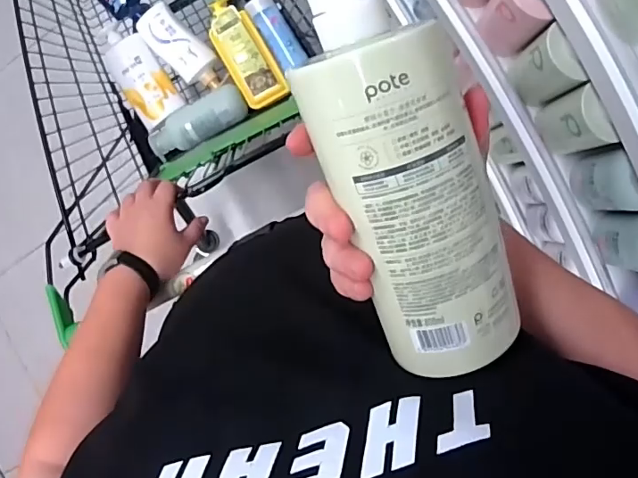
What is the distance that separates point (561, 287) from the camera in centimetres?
35.5

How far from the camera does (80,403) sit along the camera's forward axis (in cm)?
44.4

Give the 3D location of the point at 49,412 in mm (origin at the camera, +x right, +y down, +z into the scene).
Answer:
(-245, 157, 437)

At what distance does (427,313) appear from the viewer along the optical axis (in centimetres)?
27.0

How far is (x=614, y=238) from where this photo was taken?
66.2 centimetres

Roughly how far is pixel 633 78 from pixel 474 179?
0.319 meters

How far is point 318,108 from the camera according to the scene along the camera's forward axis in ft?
0.808

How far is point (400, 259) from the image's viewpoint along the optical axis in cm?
26.1

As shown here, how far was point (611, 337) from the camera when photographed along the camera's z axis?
1.156ft

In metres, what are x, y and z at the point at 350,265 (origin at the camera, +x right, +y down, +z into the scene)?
(0.016, 0.013, 0.274)

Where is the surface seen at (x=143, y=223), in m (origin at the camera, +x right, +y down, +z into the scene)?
(-0.201, -0.019, 0.609)

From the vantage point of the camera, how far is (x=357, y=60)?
232 millimetres

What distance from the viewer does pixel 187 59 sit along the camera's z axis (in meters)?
1.030
